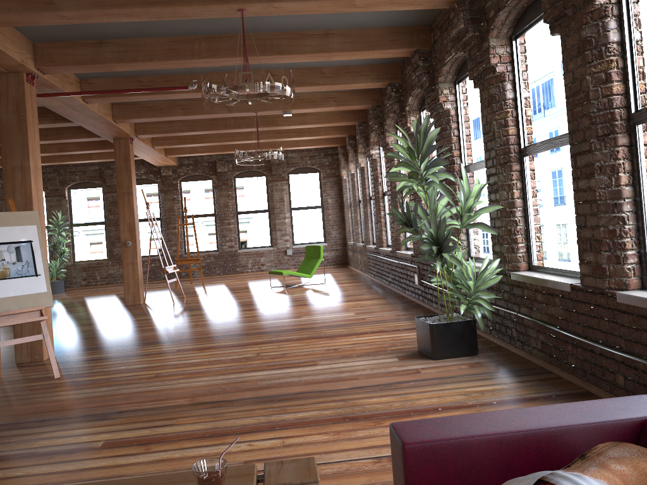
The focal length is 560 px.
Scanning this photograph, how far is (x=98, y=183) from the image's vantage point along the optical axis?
1493cm

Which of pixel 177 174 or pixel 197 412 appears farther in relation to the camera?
pixel 177 174

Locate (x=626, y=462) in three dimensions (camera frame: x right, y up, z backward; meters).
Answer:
(0.72, -0.58, -1.33)

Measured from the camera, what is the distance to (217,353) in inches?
222

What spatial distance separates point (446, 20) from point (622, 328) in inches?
147

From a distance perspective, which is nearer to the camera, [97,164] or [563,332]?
[563,332]

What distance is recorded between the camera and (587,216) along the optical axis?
3.55 m

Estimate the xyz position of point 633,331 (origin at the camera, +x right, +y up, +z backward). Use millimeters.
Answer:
(1761, -655, -3181)

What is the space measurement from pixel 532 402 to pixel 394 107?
5107 millimetres

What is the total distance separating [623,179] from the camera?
3.32 meters

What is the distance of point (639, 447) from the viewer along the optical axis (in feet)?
4.60

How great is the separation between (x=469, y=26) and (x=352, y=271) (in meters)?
9.48

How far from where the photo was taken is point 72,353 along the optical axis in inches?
245

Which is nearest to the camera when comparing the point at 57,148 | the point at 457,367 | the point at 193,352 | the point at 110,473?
the point at 110,473

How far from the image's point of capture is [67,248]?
14295mm

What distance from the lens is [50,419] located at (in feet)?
12.9

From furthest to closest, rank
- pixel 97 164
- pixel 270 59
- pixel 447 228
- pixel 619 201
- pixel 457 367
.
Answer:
pixel 97 164, pixel 270 59, pixel 447 228, pixel 457 367, pixel 619 201

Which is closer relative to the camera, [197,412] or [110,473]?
[110,473]

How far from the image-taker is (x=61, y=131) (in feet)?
33.6

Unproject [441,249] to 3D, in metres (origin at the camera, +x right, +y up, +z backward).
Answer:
(0.99, -0.27, -4.67)

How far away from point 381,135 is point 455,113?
3.12 m

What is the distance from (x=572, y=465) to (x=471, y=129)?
16.3 ft

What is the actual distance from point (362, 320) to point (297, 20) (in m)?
3.57
